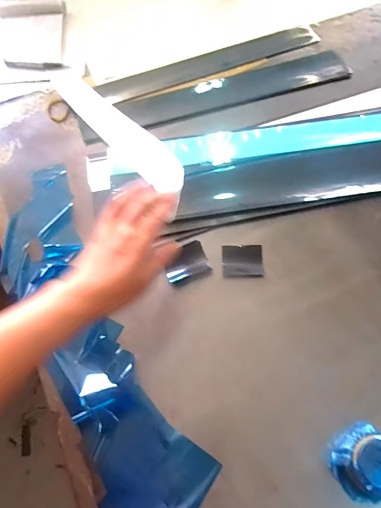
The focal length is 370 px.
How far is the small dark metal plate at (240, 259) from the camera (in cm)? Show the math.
Edge pixels: (221, 260), (262, 260)
Physical size ≈ 5.9 cm
Apparent size = 262 - 221 = 41 px
Distance from the camera = focal length * physical size / apparent size = 370 * 5.9 / 41 = 53.2 cm
